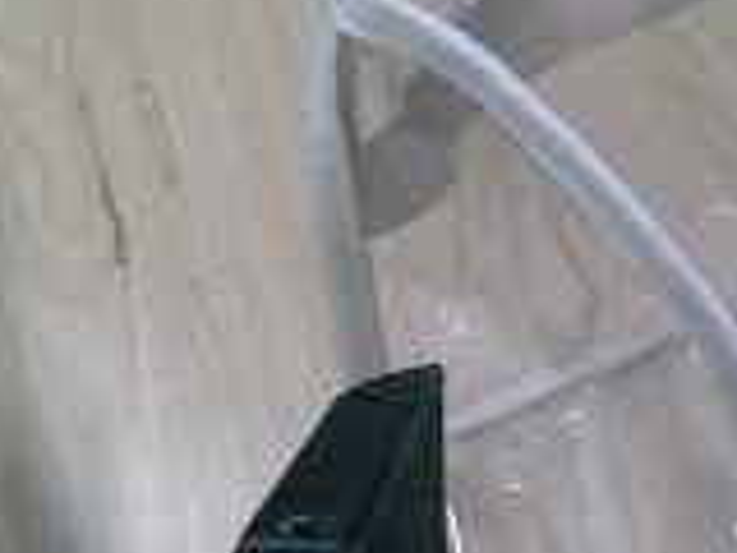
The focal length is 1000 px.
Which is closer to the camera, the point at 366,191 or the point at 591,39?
the point at 366,191

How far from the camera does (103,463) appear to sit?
13.97 inches

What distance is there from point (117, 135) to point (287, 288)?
0.343 ft

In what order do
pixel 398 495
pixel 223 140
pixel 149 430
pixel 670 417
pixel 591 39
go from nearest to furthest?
pixel 398 495 → pixel 591 39 → pixel 670 417 → pixel 149 430 → pixel 223 140

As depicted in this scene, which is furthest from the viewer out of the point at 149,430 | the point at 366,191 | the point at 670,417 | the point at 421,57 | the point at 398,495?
the point at 149,430

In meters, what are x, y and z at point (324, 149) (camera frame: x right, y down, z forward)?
(-0.007, -0.022, 0.181)

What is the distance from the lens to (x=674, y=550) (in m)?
0.297

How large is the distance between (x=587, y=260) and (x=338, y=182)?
0.194 metres

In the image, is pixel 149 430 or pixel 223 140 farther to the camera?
pixel 223 140

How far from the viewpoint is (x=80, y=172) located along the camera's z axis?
16.71 inches

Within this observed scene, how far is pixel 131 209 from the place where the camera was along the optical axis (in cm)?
41.0

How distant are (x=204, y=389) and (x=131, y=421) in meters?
0.026

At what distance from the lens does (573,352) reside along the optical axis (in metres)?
0.340

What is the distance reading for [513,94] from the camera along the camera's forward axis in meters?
0.142

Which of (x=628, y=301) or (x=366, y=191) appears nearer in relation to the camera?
(x=366, y=191)

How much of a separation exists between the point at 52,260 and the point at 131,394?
6.8 cm

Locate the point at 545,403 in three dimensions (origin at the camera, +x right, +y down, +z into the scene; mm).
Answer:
(60, 42, 332)

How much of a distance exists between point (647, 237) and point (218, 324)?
258 mm

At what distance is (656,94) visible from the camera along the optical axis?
0.394 metres

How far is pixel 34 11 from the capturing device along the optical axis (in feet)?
1.562

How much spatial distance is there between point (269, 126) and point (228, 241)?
2.16 inches

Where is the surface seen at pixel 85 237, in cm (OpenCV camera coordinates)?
(-10.3, -1.4, 40.7)

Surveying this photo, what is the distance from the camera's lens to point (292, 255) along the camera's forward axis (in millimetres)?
385
